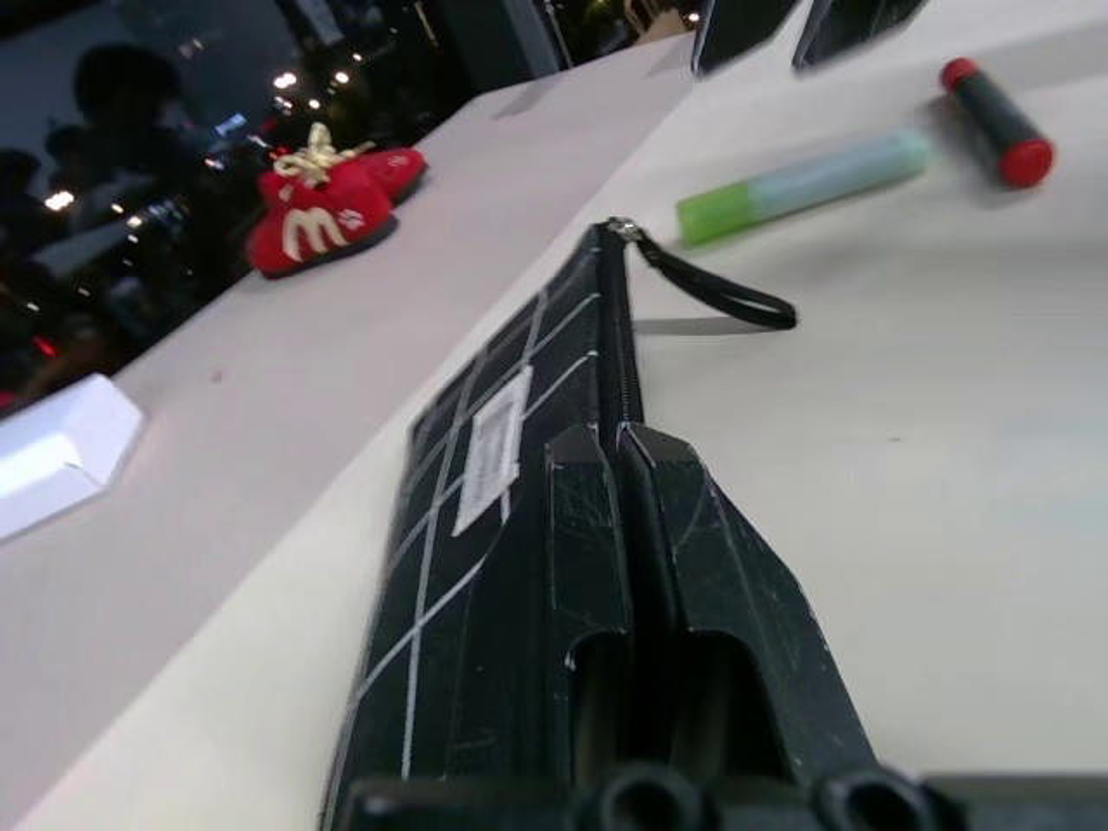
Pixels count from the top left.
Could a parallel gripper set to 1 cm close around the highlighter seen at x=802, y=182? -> no
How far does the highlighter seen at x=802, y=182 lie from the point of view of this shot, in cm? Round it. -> 30 cm
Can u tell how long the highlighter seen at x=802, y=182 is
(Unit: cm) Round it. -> 11 cm
